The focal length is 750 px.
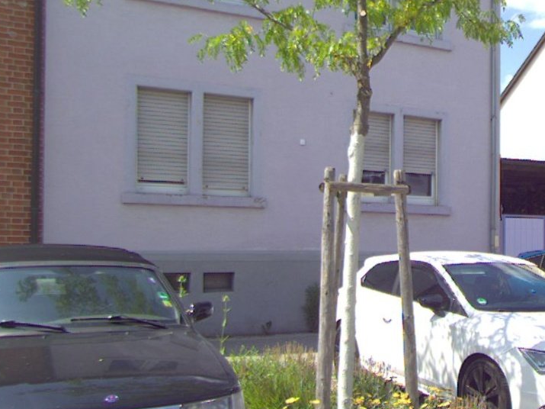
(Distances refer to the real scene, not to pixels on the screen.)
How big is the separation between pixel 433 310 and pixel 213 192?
5930mm

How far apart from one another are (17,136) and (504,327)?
7701 millimetres

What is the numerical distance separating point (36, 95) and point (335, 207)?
6.68 meters

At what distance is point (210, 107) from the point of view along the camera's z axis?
1219cm

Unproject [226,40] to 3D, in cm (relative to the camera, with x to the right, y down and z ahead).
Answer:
(-34, -129, 643)

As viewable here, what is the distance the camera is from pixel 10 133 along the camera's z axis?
11.0 metres

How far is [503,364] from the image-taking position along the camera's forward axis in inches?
217

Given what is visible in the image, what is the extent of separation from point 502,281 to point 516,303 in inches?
69.6

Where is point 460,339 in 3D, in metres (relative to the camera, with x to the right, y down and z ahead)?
(1.56, 1.07, 6.01)

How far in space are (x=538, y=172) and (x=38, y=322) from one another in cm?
1352

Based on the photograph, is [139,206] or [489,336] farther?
[139,206]

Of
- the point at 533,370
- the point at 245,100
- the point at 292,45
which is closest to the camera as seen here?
the point at 533,370

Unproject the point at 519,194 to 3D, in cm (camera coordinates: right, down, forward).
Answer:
(636, -25, 1864)

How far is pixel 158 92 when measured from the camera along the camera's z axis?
1194cm

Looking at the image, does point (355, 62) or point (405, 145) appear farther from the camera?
point (405, 145)

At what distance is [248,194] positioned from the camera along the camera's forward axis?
1210cm

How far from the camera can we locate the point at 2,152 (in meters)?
11.0

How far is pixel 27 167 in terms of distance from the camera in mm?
10934

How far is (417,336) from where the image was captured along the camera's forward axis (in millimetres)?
6675

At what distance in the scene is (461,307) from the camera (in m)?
6.22

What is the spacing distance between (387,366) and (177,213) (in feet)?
18.2

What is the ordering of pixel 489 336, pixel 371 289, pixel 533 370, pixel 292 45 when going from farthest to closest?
pixel 371 289, pixel 292 45, pixel 489 336, pixel 533 370

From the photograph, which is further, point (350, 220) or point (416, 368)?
point (416, 368)
